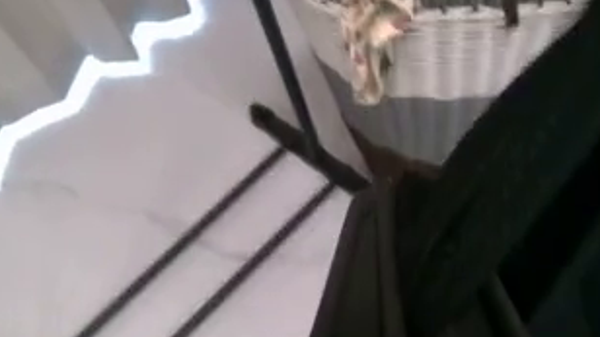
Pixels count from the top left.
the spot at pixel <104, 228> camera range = 1.3 m
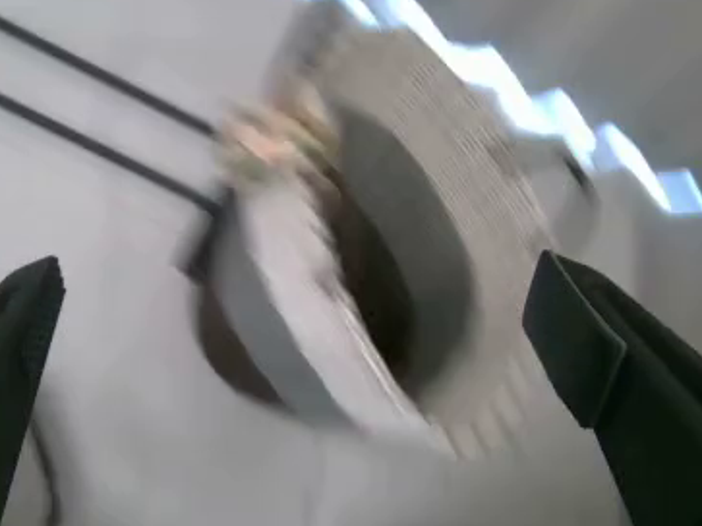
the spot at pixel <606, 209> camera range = 1.6 m
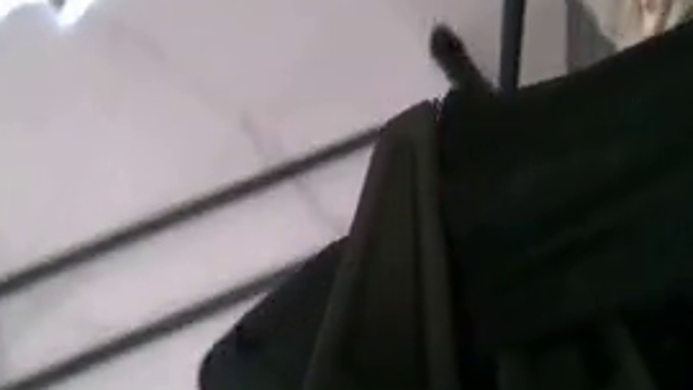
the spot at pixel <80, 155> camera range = 1.2 m
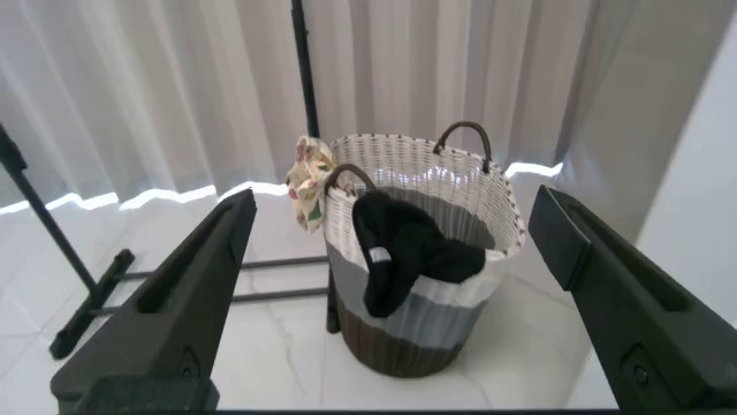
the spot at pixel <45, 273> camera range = 1.2 m
